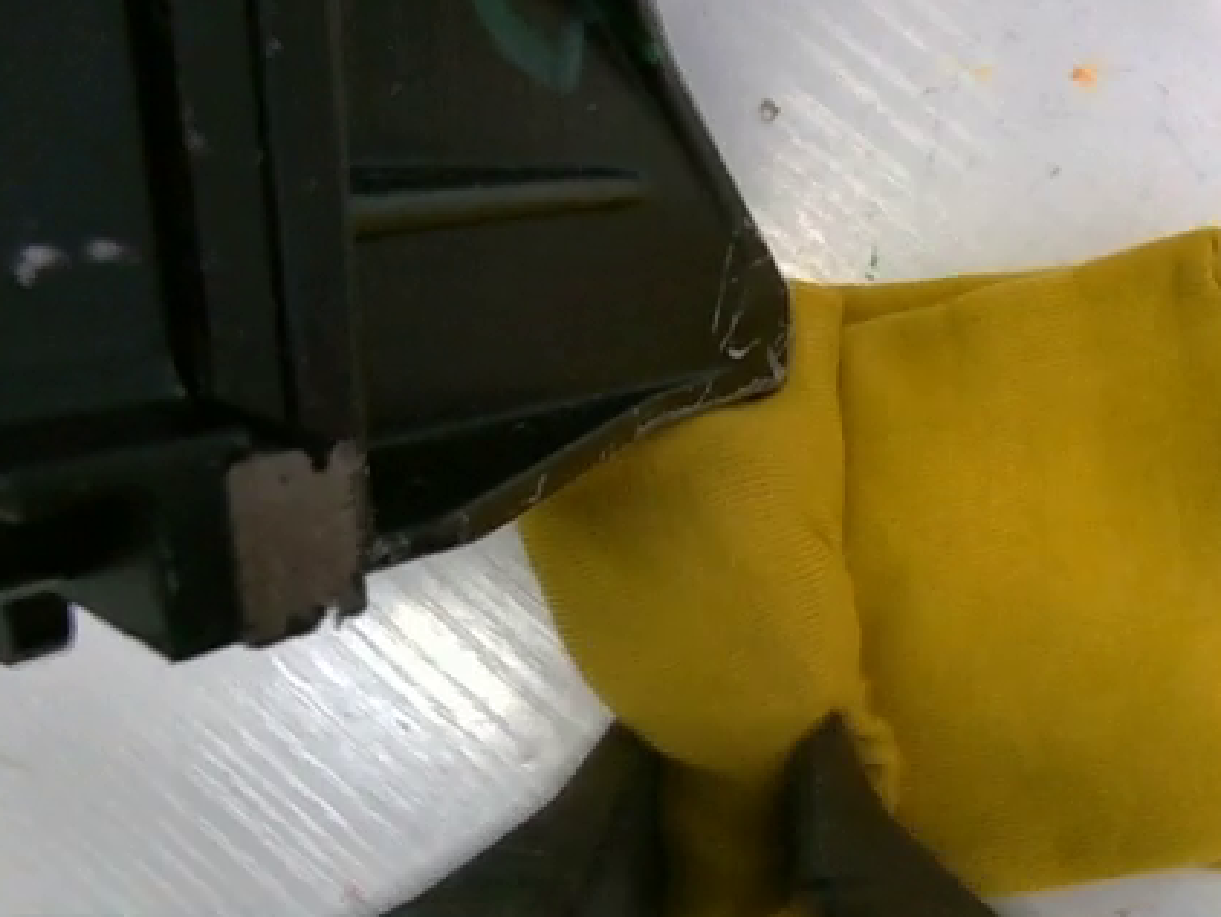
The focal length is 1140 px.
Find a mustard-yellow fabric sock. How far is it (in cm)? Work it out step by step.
Position in the image: (1106, 536)
Edges: (945, 280), (1069, 881)
Span in pixels = sqrt((1069 - 945)^2 + (881 - 280)^2) = 614 px
Real span ≈ 8.3 cm
Depth = focal length * real span / span in pixels = 1140 * 8.3 / 614 = 15.4 cm
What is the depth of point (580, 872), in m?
0.09
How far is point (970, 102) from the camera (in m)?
0.16
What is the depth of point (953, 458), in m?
0.15
